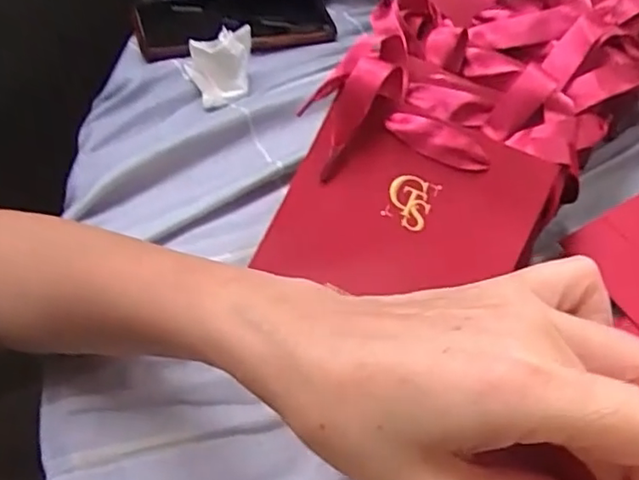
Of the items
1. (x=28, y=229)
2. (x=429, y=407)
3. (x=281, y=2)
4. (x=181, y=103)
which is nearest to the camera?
(x=429, y=407)

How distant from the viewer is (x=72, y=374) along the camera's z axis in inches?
12.76

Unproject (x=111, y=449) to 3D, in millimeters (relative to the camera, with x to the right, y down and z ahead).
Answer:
(-102, 103, 300)

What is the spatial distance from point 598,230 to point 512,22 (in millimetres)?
154

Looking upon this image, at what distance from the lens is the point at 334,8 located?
1.870 ft

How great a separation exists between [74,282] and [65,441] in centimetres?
9.8

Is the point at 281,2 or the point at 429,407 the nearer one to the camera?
the point at 429,407

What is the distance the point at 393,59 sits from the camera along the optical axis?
1.204ft

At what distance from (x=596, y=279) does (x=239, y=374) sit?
12.1 centimetres

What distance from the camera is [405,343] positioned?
0.569 feet

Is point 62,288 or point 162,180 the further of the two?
point 162,180

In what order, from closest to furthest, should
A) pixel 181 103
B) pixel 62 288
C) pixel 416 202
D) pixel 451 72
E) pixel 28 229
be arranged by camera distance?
pixel 62 288 < pixel 28 229 < pixel 416 202 < pixel 451 72 < pixel 181 103

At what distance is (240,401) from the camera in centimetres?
32.1

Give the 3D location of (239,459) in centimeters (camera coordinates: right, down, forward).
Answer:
(-4.0, 10.9, 30.3)

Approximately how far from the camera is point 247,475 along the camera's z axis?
300 millimetres

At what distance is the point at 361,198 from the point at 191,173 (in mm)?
124

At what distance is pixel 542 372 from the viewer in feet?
0.501

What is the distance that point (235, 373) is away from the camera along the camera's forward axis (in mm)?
198

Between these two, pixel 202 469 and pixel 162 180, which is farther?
pixel 162 180

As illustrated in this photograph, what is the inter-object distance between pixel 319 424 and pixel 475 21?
1.164ft

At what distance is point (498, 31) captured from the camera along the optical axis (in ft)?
1.396

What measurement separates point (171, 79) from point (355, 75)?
0.568 feet

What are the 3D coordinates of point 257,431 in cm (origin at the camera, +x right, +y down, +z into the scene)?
(-3.1, 9.7, 31.1)
